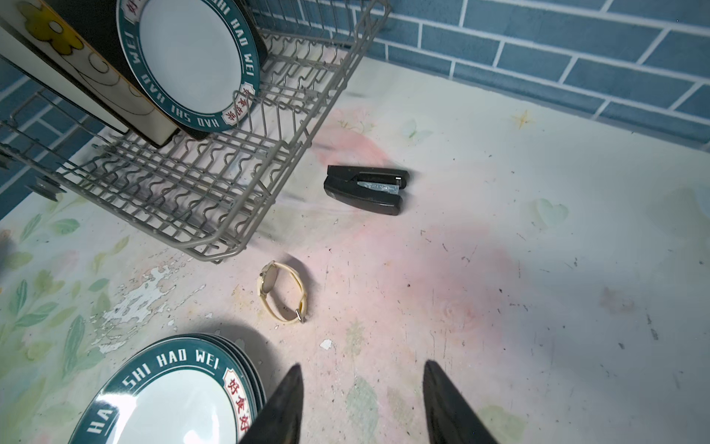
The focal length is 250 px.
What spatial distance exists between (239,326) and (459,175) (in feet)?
1.057

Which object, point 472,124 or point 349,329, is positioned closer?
point 349,329

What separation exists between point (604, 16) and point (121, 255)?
0.669 meters

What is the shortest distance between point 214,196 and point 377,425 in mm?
339

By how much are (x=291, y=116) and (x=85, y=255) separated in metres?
0.350

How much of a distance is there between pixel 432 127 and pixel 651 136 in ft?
0.960

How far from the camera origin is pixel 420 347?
25.1 centimetres

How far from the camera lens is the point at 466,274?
0.904 ft

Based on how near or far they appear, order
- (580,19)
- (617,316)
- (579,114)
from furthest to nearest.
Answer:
1. (579,114)
2. (580,19)
3. (617,316)

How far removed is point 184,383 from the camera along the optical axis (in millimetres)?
250

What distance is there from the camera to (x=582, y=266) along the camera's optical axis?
0.863 ft

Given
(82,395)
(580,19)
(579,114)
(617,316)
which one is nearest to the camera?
(617,316)

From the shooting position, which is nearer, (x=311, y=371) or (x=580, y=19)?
(x=311, y=371)

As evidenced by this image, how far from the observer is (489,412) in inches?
8.71

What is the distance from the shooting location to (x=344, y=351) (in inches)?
10.20

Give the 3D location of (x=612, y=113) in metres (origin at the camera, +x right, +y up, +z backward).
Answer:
(0.359, 0.141, -0.348)

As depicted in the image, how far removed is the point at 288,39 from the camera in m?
0.501

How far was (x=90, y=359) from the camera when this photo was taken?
0.963 ft

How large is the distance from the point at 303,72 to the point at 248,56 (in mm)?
98

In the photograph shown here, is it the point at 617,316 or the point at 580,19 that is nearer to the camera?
the point at 617,316

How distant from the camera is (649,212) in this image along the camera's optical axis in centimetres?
27.8

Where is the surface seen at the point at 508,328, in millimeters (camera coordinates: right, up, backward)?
(154, -100, -248)

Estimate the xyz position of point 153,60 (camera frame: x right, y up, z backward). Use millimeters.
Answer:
(-248, 185, -316)
